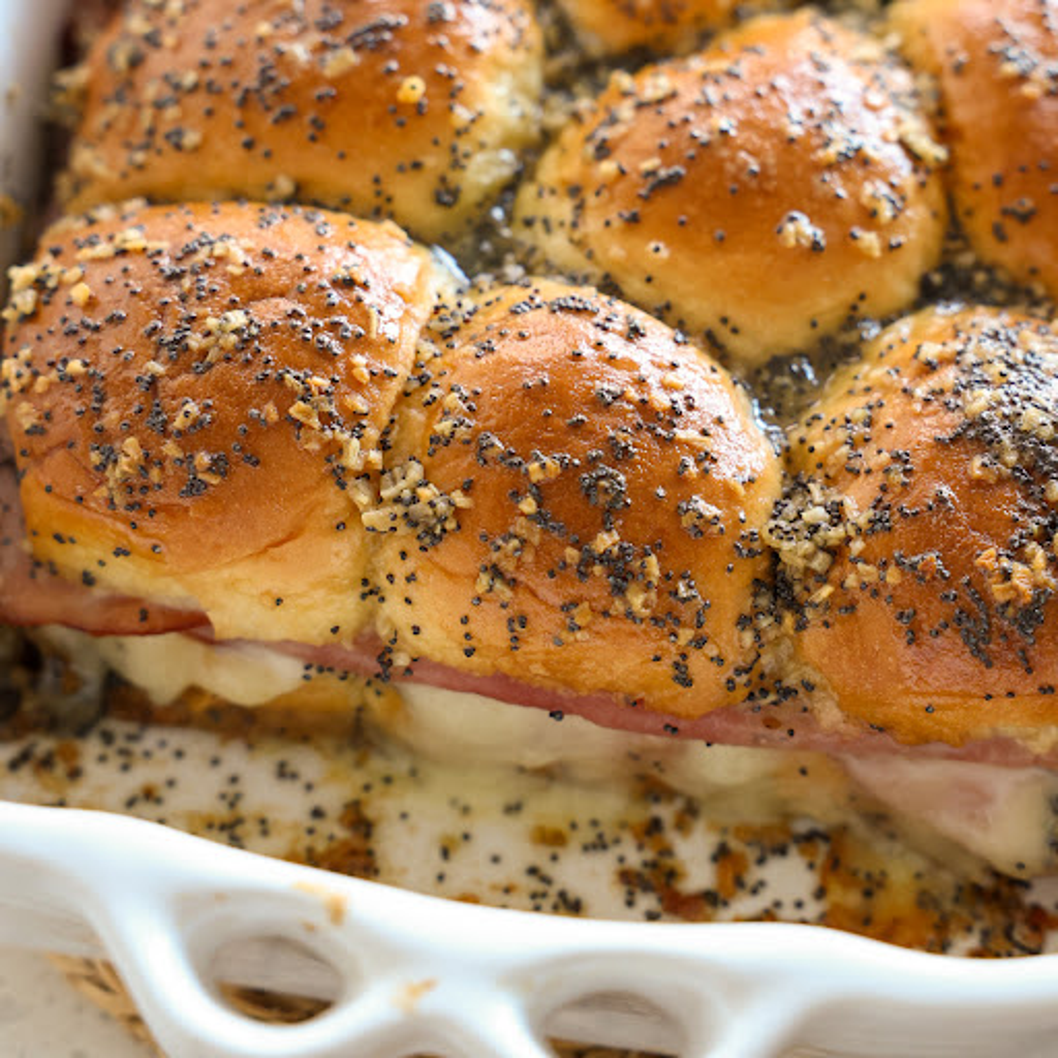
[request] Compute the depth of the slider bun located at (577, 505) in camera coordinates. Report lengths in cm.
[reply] 25.2cm
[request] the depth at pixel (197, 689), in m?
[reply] 0.286m
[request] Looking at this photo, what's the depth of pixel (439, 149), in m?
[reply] 0.282m
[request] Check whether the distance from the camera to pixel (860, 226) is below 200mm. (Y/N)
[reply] N
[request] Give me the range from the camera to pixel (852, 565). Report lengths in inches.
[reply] 10.0in
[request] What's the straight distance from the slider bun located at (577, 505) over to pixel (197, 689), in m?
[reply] 0.071m
